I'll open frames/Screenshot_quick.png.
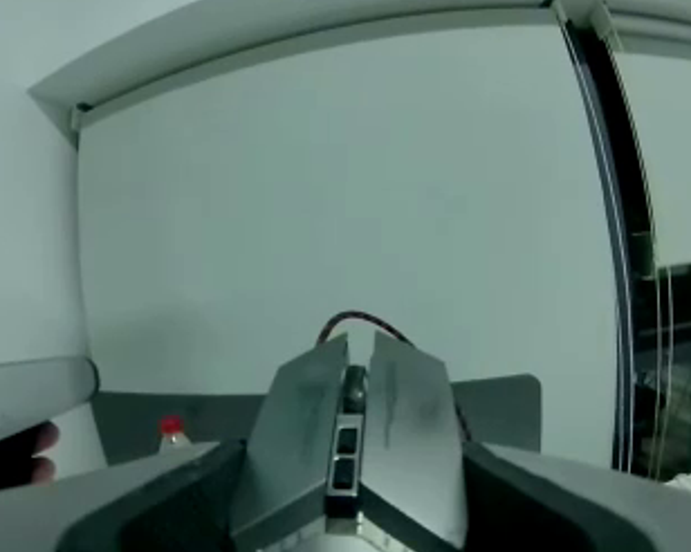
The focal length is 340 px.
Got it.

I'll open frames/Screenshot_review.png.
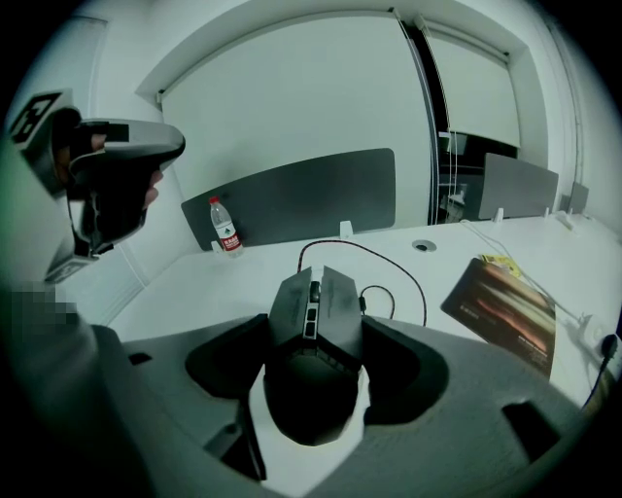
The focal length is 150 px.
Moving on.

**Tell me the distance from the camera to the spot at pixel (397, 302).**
22.1 cm or so.

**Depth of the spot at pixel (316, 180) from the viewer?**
38.7 cm from the camera.

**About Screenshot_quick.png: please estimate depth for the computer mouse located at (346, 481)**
Its depth is about 8.7 cm.

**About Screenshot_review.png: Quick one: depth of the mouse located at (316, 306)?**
I'd say 10.1 cm.

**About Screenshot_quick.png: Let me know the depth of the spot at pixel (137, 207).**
It's about 72.3 cm away.

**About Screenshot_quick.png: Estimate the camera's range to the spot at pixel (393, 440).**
Somewhere near 9.5 cm.

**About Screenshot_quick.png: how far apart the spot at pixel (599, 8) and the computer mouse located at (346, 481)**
I get 100.4 cm.

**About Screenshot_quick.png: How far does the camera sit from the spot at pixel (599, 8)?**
It's 54.4 cm away.

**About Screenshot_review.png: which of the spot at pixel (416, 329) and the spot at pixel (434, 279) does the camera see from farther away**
The spot at pixel (434, 279) is further.

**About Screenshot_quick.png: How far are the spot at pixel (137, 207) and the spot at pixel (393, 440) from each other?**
83.5 cm

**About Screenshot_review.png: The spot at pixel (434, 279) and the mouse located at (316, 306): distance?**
approx 27.5 cm

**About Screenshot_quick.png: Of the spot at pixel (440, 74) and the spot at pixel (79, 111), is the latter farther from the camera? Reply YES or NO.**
YES

